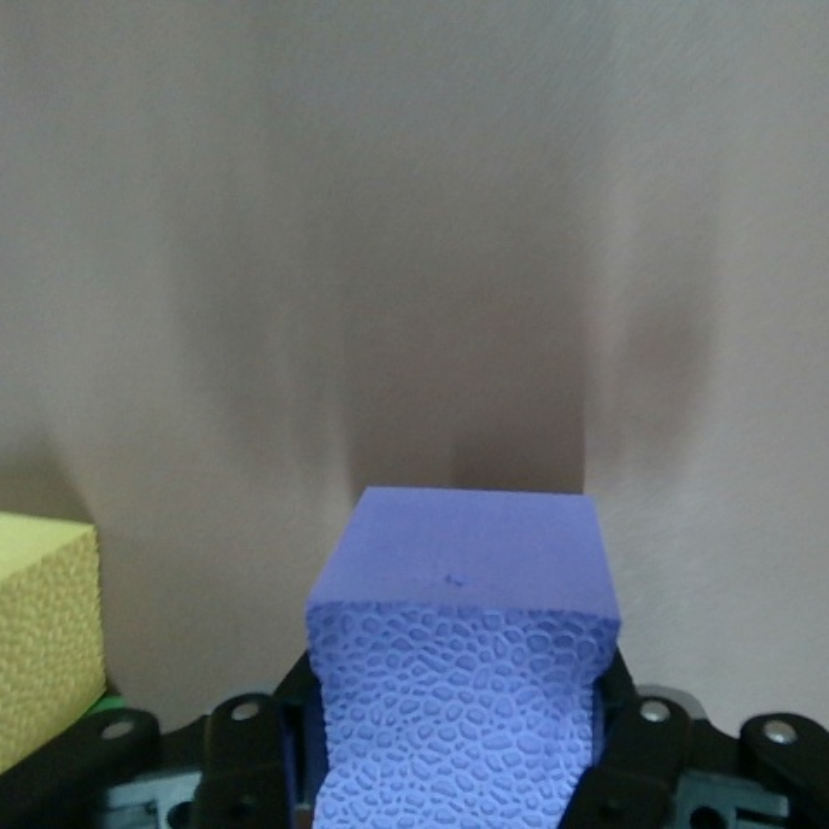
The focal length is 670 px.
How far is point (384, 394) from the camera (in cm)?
18.8
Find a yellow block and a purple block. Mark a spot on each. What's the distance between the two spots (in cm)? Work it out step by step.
Yellow block: at (26, 594), depth ≈ 18.0 cm
Purple block: at (463, 617), depth ≈ 12.5 cm
Difference in the image plane ≈ 12.3 cm
Depth difference = 18.0 - 12.5 = 5.5 cm
Total distance = √(difference in the image plane² + depth difference²) = √(12.3² + 5.5²) = 13.5 cm
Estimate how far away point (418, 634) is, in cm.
12.6
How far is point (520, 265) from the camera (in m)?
0.177
